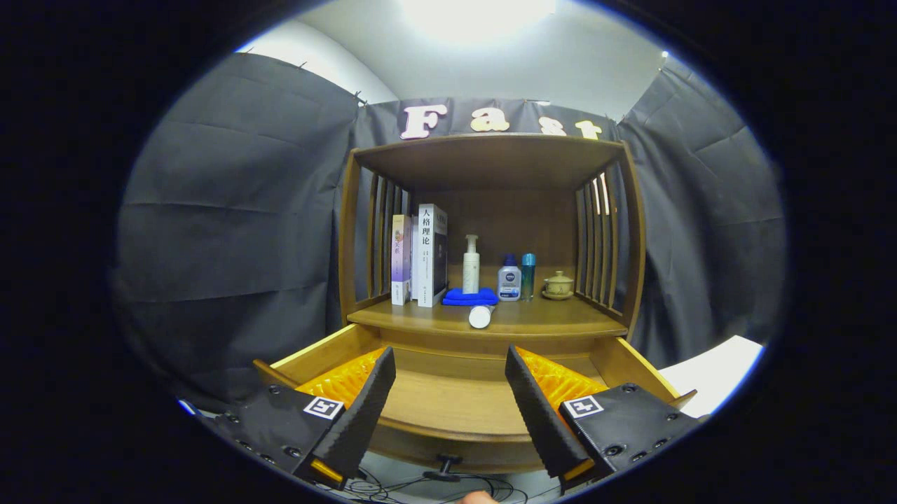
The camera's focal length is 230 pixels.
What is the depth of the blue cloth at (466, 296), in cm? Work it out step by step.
True size ≈ 13.2 cm
Edge pixels: (443, 297), (496, 296)
Size in pixels = √((496 - 443)² + (297 - 296)²) = 53 px
Distance = focal length × true size / size in pixels = 230 × 13.2 / 53 = 57.3 cm
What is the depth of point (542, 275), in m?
0.679
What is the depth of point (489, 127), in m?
1.332
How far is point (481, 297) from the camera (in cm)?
55.9
